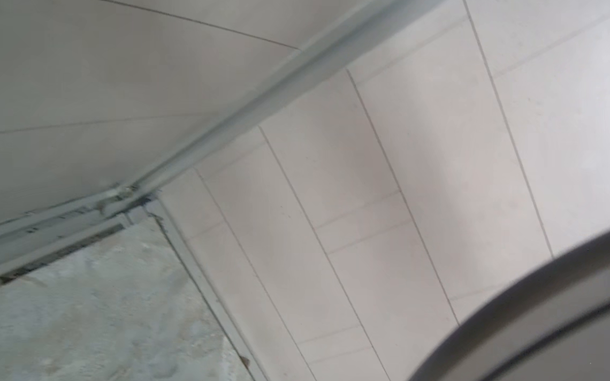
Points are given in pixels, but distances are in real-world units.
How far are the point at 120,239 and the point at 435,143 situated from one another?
400mm

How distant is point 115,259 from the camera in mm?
470

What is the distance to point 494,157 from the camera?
37.1cm

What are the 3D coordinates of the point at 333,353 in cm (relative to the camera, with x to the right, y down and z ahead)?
(4.4, 23.8, 53.3)

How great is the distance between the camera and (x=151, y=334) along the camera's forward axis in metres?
0.46

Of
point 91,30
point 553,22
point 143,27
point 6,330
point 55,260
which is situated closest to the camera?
point 91,30

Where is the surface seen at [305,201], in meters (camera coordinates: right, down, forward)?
(0.003, 0.017, 0.483)

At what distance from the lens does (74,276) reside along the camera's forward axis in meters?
0.43

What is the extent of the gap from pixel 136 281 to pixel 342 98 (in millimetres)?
331

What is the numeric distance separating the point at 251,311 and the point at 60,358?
249mm

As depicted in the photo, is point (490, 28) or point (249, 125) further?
point (249, 125)

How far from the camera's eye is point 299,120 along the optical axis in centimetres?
45.7

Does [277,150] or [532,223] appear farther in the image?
[277,150]

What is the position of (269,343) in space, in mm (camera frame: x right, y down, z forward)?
(-55, 235, 578)

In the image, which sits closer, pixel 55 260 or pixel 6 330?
pixel 6 330

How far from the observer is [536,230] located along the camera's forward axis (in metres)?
0.37

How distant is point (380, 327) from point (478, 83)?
1.054ft

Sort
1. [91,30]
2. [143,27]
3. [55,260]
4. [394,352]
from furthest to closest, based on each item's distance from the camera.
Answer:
[394,352], [55,260], [143,27], [91,30]

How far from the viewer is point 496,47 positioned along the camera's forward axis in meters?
0.35

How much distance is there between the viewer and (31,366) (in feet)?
1.20

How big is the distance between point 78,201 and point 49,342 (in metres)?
0.18

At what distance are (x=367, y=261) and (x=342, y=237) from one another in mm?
46

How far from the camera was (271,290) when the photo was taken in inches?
21.52
